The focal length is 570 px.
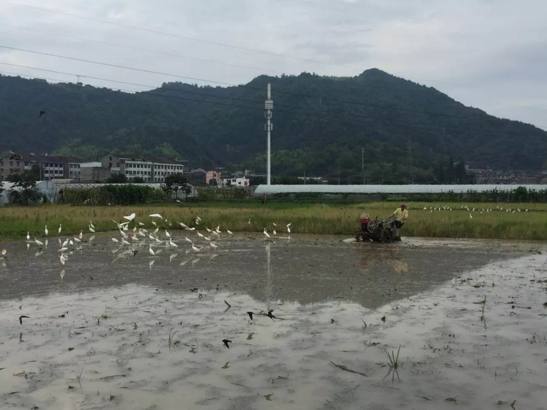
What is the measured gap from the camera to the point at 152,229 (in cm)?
2562

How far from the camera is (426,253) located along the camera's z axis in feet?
56.5

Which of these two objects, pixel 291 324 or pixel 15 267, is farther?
pixel 15 267

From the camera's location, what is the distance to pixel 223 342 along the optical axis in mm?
7250

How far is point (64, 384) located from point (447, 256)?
12919 millimetres

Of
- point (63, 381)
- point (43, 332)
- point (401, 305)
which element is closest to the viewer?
point (63, 381)

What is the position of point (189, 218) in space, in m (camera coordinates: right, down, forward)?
(-4.09, 0.65, 27.69)

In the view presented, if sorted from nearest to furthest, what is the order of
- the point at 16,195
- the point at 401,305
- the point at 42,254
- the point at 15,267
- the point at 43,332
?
1. the point at 43,332
2. the point at 401,305
3. the point at 15,267
4. the point at 42,254
5. the point at 16,195

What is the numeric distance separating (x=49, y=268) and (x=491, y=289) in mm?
9980

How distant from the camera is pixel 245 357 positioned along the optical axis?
677cm

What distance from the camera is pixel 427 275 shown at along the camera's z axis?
1297 cm

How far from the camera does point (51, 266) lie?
14000 millimetres

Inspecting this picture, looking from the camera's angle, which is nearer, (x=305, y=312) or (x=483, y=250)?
(x=305, y=312)

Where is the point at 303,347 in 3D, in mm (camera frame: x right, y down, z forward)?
(373, 1802, 7148)

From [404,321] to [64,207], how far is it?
3283cm

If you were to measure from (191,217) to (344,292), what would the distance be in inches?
717

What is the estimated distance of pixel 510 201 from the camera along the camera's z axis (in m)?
55.4

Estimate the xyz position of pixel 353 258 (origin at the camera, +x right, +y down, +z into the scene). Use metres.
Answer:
(2.23, 1.50, 15.73)

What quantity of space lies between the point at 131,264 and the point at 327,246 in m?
7.15

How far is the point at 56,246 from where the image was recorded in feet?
61.0

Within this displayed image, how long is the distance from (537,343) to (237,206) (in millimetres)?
35755

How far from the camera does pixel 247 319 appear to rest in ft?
28.2

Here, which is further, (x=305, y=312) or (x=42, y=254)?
(x=42, y=254)
